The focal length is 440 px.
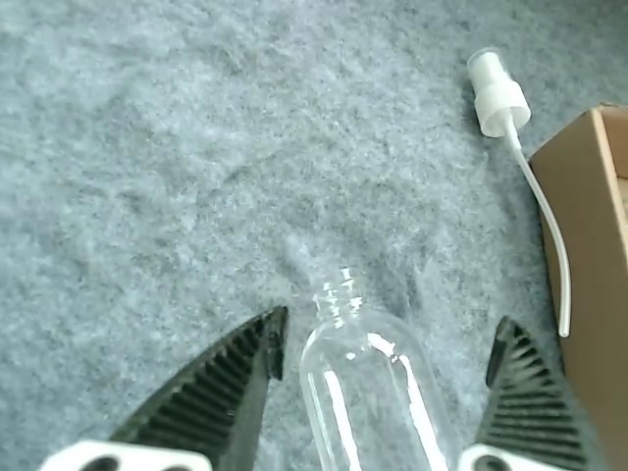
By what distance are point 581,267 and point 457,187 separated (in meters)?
0.06

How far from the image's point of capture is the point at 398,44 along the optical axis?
0.23m

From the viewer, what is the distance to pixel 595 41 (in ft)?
0.92

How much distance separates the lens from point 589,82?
26.4cm

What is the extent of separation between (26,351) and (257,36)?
0.16 meters

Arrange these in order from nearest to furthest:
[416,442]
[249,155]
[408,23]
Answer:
[416,442] < [249,155] < [408,23]

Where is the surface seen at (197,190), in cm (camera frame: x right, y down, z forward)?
(-4.9, -1.7, 17.0)

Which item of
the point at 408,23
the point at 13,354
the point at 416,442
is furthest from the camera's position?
the point at 408,23

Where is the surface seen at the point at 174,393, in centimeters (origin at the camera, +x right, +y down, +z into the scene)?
(-3.0, 3.1, 8.8)

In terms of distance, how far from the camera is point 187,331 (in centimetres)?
15.2

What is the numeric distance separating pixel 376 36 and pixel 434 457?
0.636ft

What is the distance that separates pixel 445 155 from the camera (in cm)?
21.1

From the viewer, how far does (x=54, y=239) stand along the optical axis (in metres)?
0.15

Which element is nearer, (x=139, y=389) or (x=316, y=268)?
(x=139, y=389)

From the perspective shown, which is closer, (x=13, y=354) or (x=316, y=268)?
(x=13, y=354)

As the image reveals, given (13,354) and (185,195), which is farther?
(185,195)

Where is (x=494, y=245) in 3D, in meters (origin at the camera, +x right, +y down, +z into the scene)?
(0.076, 0.004, 0.199)

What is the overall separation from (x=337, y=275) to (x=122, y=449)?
112 millimetres

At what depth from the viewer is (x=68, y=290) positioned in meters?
0.15

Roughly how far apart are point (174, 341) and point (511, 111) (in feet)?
0.58

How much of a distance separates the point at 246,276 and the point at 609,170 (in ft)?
0.49

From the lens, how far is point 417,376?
168 mm

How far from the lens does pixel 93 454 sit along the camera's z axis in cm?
6.8
